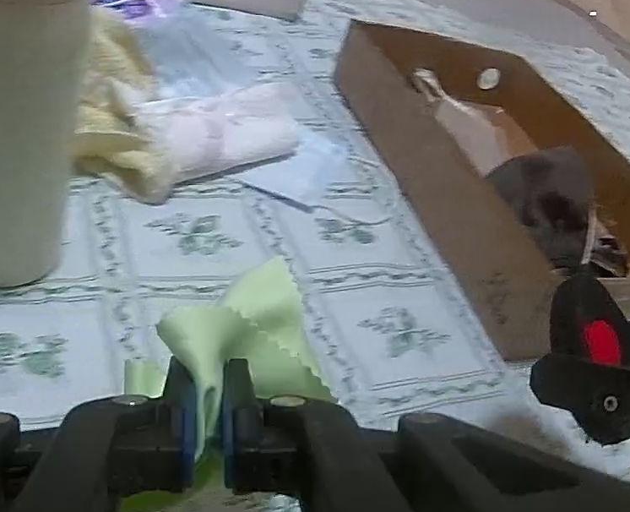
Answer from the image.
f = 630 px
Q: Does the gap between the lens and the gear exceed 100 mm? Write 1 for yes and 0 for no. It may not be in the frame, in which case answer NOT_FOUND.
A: NOT_FOUND
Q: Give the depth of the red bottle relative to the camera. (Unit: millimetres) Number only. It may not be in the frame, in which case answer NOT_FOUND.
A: NOT_FOUND
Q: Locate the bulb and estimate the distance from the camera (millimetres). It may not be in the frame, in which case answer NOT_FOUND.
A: NOT_FOUND
